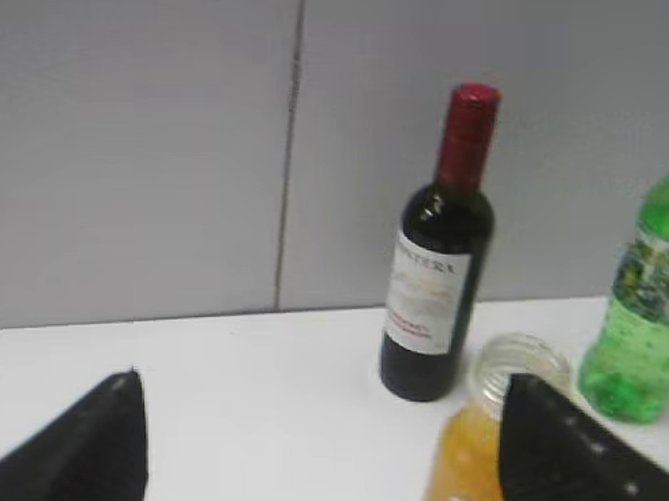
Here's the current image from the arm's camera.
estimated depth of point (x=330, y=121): 0.47 m
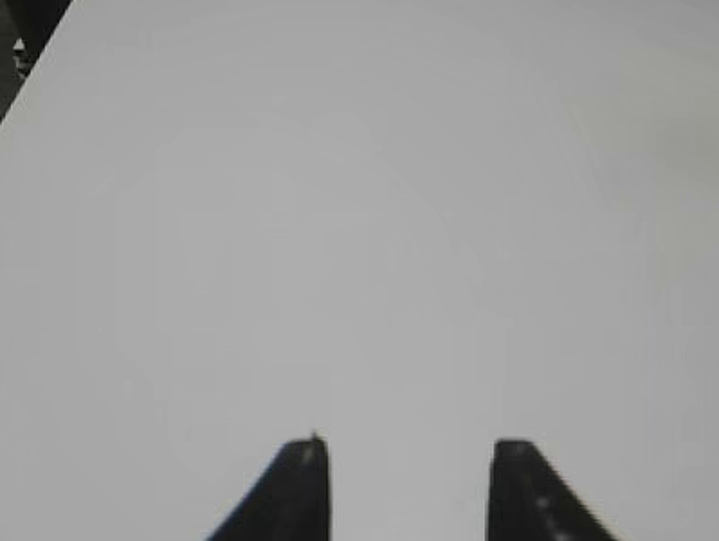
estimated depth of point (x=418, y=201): 0.49 m
